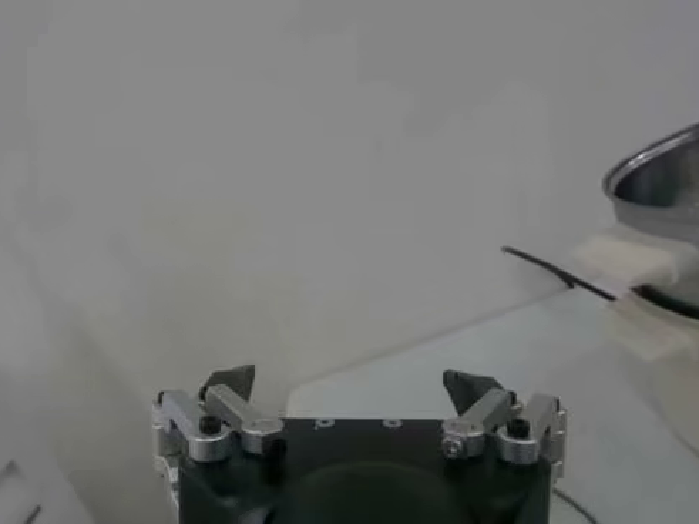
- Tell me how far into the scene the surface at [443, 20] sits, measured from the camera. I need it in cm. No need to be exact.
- 60 cm
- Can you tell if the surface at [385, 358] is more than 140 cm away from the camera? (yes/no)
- No
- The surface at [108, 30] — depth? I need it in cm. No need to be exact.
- 58 cm
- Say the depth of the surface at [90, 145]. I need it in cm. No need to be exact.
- 62 cm
